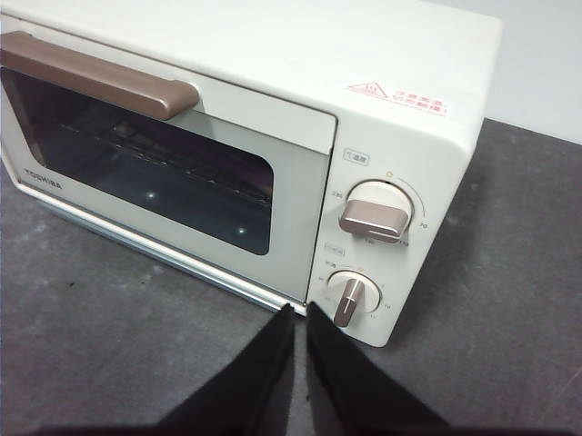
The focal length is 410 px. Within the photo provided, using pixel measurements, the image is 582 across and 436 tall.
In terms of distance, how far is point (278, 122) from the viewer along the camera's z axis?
0.707 ft

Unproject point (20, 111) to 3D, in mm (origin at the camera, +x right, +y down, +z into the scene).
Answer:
(-220, -84, 326)

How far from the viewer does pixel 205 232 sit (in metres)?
0.313

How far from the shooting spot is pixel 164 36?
0.235m

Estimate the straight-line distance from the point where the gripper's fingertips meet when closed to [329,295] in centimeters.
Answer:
16.0

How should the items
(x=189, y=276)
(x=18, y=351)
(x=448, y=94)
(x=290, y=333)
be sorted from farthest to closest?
(x=189, y=276) > (x=18, y=351) > (x=448, y=94) > (x=290, y=333)

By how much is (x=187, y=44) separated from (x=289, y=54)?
57mm

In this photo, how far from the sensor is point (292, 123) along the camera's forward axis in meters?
0.213

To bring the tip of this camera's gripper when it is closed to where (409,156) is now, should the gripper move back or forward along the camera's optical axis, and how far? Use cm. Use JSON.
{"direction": "forward", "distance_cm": 7.3}

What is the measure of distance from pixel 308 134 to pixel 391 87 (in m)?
0.049

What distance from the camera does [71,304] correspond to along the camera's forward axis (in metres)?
0.333

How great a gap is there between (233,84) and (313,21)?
0.100 metres

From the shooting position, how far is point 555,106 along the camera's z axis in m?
0.602

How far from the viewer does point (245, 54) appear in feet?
0.743

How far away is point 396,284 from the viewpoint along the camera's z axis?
251 millimetres

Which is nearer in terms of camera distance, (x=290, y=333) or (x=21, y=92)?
(x=290, y=333)

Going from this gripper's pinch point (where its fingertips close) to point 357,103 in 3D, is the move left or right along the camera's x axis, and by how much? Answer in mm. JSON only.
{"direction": "right", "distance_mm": 28}

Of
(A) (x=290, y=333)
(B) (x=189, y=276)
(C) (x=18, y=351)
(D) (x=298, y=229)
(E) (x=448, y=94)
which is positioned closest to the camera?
(A) (x=290, y=333)

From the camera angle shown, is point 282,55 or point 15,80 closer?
point 282,55

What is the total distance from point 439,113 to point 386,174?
38 millimetres

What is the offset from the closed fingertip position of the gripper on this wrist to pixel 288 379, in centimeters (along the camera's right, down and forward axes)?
(-0.3, 1.1, -2.1)

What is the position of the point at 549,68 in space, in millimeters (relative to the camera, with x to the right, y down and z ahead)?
(352, -208, 576)

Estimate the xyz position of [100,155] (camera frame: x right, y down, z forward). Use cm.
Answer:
(-15.6, -4.8, 32.5)

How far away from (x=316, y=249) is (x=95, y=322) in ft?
0.629

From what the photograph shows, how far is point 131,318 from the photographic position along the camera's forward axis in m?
0.330

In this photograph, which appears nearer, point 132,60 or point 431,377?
point 132,60

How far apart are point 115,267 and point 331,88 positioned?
0.263 metres
